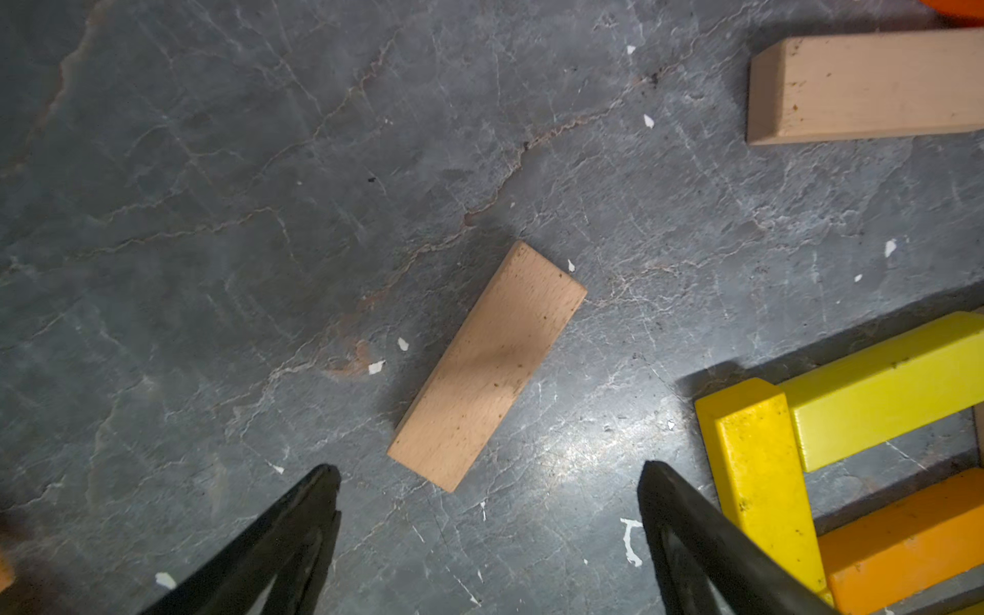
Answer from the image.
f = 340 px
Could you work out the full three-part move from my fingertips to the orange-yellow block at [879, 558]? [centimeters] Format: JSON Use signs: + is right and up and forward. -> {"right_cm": 16.5, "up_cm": -7.1, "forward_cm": 2.0}
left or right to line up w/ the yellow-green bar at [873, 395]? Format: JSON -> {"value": "right"}
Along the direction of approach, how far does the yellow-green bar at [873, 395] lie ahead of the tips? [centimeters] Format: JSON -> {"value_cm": 3.9}
